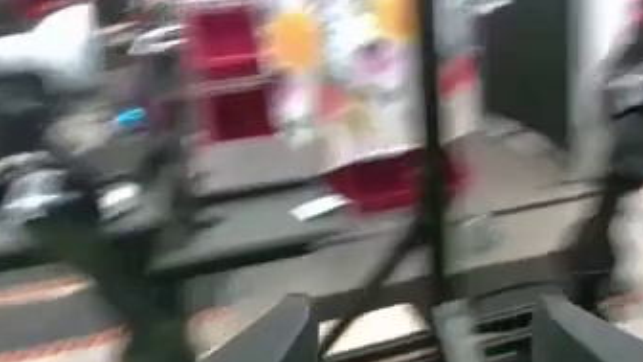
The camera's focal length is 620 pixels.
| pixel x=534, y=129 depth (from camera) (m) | 3.60 |
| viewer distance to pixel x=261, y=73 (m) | 2.67 |
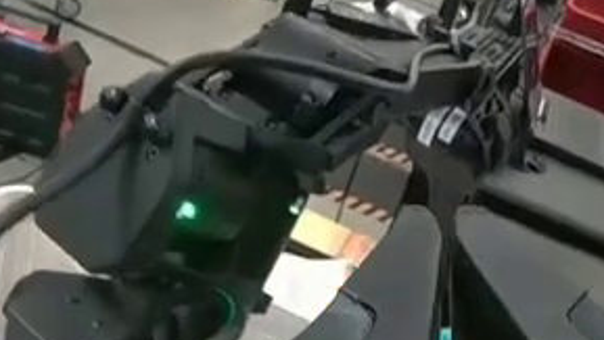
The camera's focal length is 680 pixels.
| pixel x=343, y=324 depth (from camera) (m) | 0.07 |
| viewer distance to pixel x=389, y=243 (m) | 0.09 |
